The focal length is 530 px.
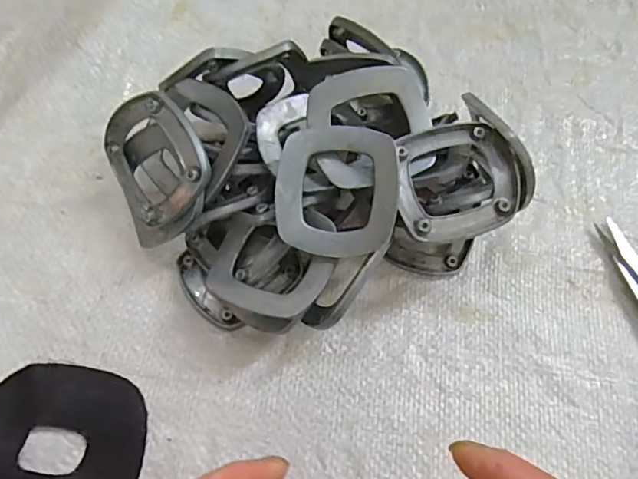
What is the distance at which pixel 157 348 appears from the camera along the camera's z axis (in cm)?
27.4

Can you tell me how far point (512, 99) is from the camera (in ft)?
1.135

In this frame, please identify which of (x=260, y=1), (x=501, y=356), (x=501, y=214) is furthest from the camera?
(x=260, y=1)

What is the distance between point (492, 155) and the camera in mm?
254

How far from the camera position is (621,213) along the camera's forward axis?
0.311 meters

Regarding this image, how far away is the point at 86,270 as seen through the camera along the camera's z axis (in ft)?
0.956

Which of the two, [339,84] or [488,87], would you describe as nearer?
[339,84]

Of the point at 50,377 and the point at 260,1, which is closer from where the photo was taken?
the point at 50,377

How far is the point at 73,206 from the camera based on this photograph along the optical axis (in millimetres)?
307

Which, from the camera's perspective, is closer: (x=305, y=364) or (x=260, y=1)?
(x=305, y=364)

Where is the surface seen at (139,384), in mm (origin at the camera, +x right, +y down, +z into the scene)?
(-89, 72, 266)

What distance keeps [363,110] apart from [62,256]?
0.642ft

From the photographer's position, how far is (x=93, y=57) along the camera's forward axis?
34.0 centimetres

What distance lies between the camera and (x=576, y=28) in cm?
37.5

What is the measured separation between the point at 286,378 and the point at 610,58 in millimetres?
311

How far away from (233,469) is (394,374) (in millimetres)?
103

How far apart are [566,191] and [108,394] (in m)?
0.281

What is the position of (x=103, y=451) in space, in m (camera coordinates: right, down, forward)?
(-0.101, 0.099, 0.251)

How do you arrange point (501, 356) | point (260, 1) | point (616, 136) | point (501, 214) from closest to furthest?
point (501, 214) < point (501, 356) < point (616, 136) < point (260, 1)

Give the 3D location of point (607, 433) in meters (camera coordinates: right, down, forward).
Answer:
(0.145, 0.097, 0.260)

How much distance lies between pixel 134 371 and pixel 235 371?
5.0cm

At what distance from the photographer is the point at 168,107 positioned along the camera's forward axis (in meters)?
0.261

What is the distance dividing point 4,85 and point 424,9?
28.5 cm
